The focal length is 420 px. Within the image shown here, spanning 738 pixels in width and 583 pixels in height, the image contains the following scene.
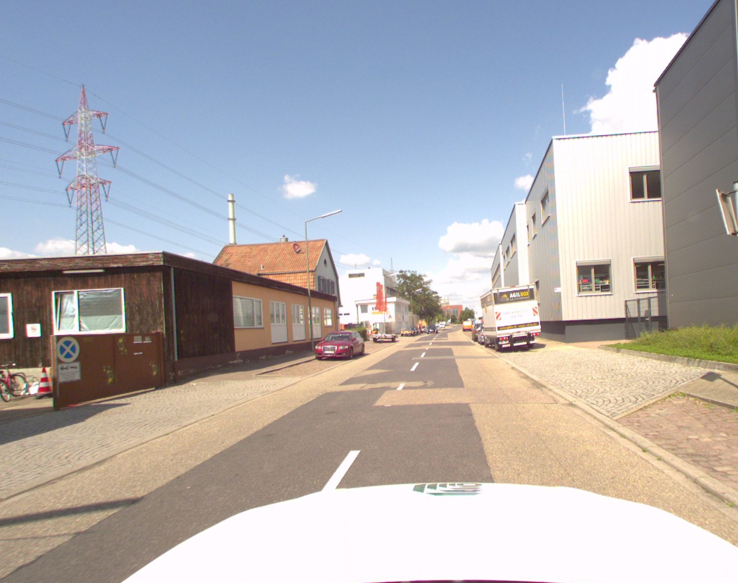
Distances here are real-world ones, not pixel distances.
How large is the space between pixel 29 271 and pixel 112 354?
4.93 metres

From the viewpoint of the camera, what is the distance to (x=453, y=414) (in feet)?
22.4

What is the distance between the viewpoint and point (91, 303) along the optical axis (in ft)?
49.0

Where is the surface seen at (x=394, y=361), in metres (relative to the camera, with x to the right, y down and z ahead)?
(1.24, 3.06, 18.62)

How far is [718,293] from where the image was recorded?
12.1 m

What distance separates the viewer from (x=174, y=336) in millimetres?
14857

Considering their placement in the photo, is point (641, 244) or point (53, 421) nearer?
point (53, 421)

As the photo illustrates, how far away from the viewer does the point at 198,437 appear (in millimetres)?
6933

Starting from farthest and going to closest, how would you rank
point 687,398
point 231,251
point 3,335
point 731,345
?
1. point 231,251
2. point 3,335
3. point 731,345
4. point 687,398

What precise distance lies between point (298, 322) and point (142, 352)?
13.5 meters

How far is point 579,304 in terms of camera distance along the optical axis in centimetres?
2110

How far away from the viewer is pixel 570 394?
8074 millimetres

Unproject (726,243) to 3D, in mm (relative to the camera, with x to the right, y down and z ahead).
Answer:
(11235, -1525, 11712)

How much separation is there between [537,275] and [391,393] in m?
22.7

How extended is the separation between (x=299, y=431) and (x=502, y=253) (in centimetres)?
4877

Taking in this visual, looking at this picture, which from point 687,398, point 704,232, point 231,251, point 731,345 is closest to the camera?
point 687,398

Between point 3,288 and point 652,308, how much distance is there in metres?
24.1

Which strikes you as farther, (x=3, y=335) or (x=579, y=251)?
(x=579, y=251)

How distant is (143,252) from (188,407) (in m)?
6.50

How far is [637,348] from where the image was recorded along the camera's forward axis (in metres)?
12.8

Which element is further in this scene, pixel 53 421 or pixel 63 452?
pixel 53 421

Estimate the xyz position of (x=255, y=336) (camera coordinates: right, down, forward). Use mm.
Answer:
(-5031, 2142, 20841)

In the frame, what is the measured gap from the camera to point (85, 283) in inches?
593
